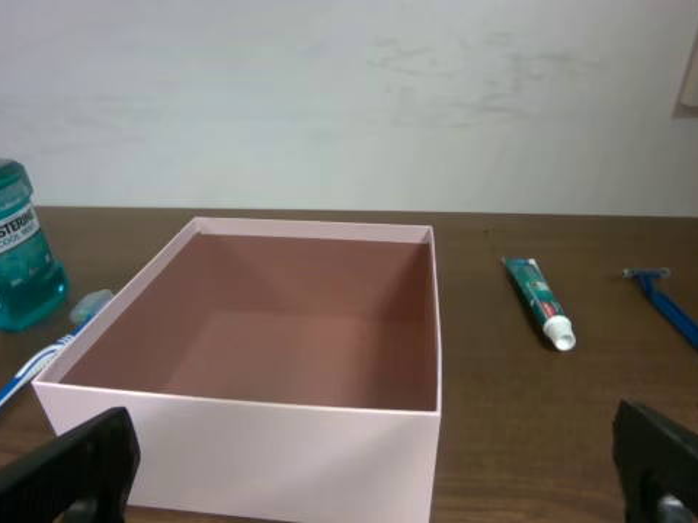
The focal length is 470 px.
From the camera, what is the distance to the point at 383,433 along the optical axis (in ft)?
0.69

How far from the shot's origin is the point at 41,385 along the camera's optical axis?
0.732 feet

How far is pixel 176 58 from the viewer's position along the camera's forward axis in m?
0.56

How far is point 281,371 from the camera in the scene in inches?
14.36

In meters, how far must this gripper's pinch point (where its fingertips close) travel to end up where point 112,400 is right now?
0.17

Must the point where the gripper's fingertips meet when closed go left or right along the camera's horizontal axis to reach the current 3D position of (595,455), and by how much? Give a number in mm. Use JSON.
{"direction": "right", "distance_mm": 152}

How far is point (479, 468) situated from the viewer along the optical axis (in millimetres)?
284

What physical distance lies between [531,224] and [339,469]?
1.497ft

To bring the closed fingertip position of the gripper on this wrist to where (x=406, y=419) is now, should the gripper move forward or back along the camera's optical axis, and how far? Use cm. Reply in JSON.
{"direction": "forward", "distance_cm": 11.1}

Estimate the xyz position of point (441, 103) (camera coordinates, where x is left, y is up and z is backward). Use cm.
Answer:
(-11.0, 18.7, -55.6)

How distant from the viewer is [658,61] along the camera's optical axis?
1.675 feet

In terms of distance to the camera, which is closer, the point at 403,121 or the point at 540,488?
the point at 540,488

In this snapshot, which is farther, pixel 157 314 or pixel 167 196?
pixel 167 196

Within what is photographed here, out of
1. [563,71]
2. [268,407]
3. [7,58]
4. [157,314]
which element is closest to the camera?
[268,407]

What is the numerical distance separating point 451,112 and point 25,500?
1.841 feet

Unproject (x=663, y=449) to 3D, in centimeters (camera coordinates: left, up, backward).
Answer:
(-5.0, -3.0, -7.3)

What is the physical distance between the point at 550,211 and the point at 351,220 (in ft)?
0.86

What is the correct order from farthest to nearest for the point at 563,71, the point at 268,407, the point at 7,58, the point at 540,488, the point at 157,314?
the point at 7,58
the point at 563,71
the point at 157,314
the point at 540,488
the point at 268,407

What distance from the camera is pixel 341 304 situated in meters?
0.41

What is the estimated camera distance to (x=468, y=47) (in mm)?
522

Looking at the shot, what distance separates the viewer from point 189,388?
35.0 cm

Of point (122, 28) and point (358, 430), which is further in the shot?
point (122, 28)

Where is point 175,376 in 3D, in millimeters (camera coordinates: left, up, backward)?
(131, -87, -360)

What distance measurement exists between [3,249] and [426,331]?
34.5cm

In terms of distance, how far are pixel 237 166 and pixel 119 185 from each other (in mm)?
169

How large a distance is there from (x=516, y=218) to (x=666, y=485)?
1.853 feet

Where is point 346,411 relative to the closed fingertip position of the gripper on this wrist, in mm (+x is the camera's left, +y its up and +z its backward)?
(3, -31, -112)
